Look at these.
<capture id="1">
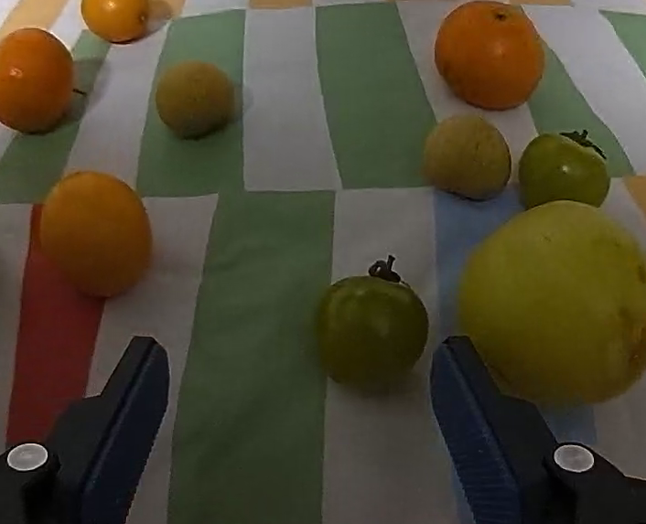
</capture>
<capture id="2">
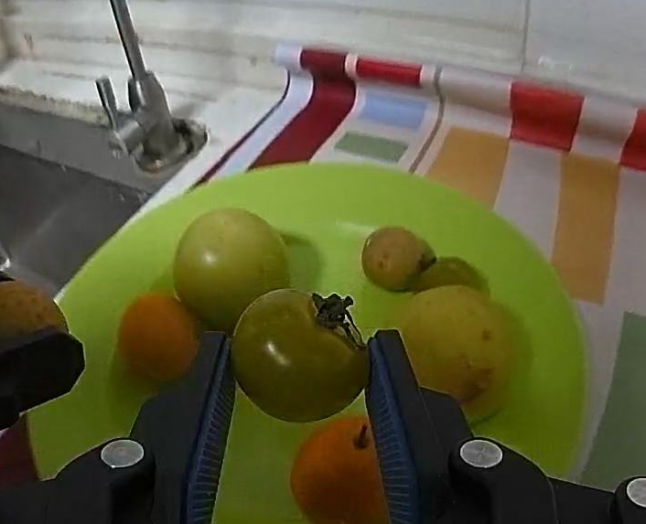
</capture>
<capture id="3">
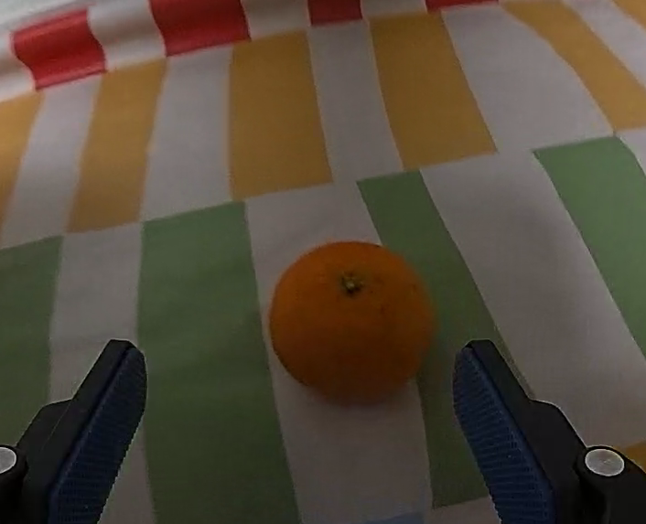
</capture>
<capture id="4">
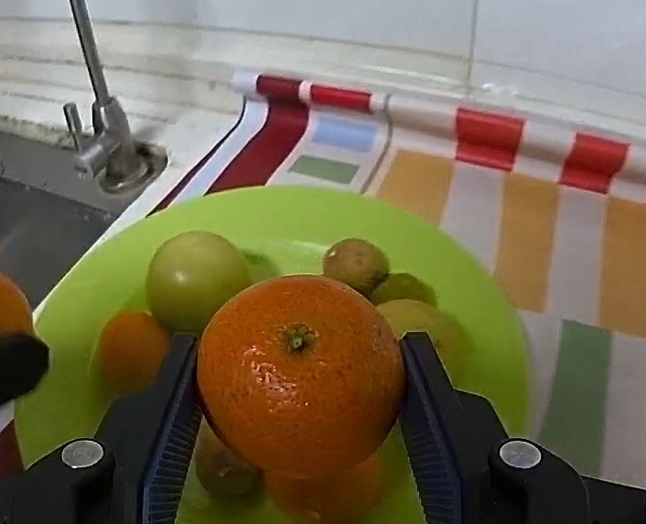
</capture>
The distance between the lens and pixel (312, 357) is 3.9 inches.
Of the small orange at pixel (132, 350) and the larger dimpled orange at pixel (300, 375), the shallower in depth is the larger dimpled orange.
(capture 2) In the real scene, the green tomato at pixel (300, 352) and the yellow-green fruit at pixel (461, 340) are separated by 3.0 inches, point to point.
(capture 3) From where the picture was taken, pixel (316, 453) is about 5.6 inches away.
